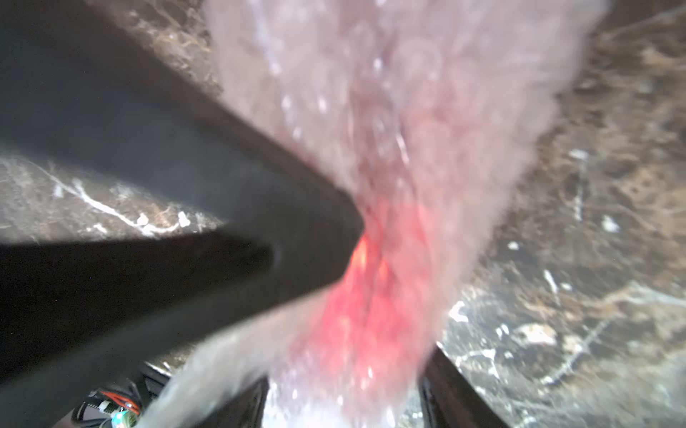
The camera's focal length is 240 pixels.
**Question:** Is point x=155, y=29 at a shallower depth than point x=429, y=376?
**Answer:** no

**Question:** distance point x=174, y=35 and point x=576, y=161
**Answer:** about 16.9 cm

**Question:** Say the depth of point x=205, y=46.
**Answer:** about 10.6 cm

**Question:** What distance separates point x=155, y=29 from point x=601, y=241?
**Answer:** about 20.3 cm

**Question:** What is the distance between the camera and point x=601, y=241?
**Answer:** about 8.8 cm

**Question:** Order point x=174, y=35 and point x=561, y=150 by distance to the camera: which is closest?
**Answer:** point x=561, y=150

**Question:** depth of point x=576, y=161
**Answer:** about 8.1 cm

